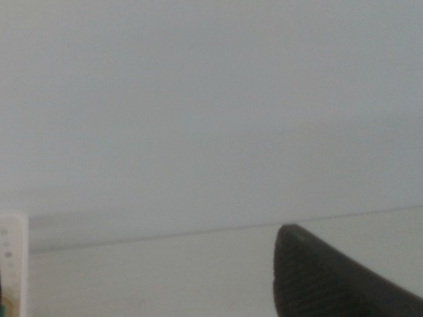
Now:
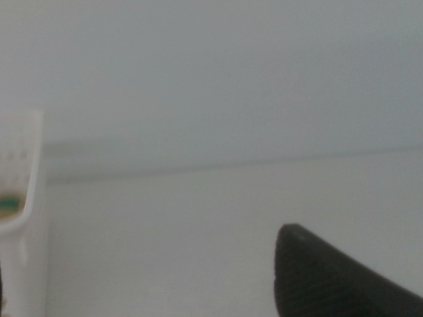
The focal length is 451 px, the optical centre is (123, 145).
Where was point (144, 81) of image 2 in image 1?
[127, 160]
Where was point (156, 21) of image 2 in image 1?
[139, 109]
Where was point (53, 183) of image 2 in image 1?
[37, 249]
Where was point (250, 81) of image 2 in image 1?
[231, 157]
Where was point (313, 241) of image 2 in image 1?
on the gripper
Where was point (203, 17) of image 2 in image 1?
[186, 104]
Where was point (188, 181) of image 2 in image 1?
[168, 250]
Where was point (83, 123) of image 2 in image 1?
[66, 197]
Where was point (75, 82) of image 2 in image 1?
[58, 163]
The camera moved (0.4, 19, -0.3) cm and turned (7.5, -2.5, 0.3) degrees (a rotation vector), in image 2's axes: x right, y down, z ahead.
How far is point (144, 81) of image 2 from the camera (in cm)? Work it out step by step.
In image 1: (127, 160)
Lens distortion: small
Corrected for the turn = (127, 160) rotated by (-7.5, 2.5, -0.3) degrees = (147, 220)
Parallax in y = 220 - 81 = 139 px
Pixels from centre = 220 - 145 = 75 px
Depth = (focal length · move down - pixels from centre · move ahead) / parallax = (451 · 19 - 75 · (-0.3)) / 139 = (8569 - (-22.5)) / 139 = 8591.5 / 139 = 61.8 cm
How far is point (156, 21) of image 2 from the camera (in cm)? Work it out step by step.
In image 1: (139, 109)
Lens distortion: small
Corrected for the turn = (139, 109) rotated by (-7.5, 2.5, -0.3) degrees = (159, 168)
Parallax in y = 168 - 21 = 147 px
Pixels from centre = 168 - 145 = 23 px
Depth = (focal length · move down - pixels from centre · move ahead) / parallax = (451 · 19 - 23 · (-0.3)) / 147 = (8569 - (-6.9)) / 147 = 8575.9 / 147 = 58.3 cm
